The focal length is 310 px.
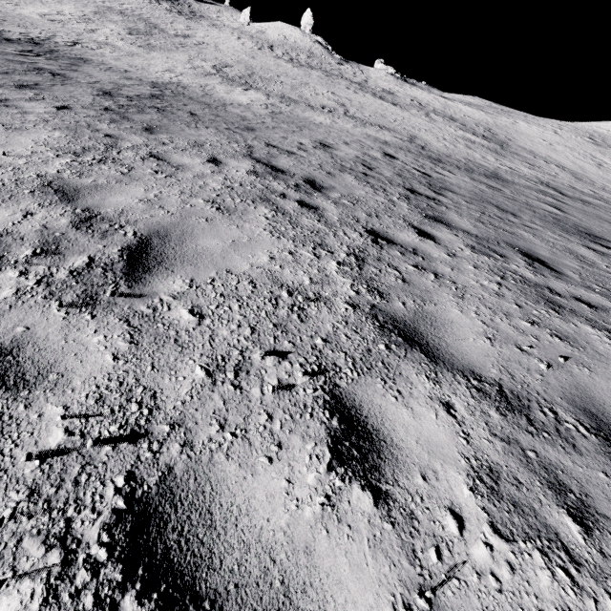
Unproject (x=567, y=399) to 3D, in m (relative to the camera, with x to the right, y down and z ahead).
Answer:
(2.01, 0.72, 2.34)

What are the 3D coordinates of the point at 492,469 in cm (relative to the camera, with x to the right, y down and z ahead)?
(108, 94, 176)

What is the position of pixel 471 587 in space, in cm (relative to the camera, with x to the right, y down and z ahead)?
(71, 121, 131)

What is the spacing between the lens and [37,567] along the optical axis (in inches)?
44.0

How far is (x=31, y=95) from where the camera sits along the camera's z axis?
7066 mm

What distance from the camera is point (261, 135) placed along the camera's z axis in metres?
9.71

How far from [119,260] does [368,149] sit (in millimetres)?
12284

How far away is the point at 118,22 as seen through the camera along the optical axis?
3250 centimetres

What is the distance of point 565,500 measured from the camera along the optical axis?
5.54 ft

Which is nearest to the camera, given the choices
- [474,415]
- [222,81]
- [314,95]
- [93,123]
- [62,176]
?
[474,415]

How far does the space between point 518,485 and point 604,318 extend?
323 centimetres

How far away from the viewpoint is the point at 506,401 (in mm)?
2207

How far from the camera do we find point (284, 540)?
132cm

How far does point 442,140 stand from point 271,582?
2461 centimetres

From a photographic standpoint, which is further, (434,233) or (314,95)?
(314,95)

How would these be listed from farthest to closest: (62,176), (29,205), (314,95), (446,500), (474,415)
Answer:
(314,95) > (62,176) > (29,205) > (474,415) > (446,500)

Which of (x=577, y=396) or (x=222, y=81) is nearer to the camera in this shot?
(x=577, y=396)

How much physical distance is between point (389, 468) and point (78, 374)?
6.00ft

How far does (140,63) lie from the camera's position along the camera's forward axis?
774 inches

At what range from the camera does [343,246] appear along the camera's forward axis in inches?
151

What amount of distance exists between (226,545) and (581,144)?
49.1 meters

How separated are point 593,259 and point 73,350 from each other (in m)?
8.35
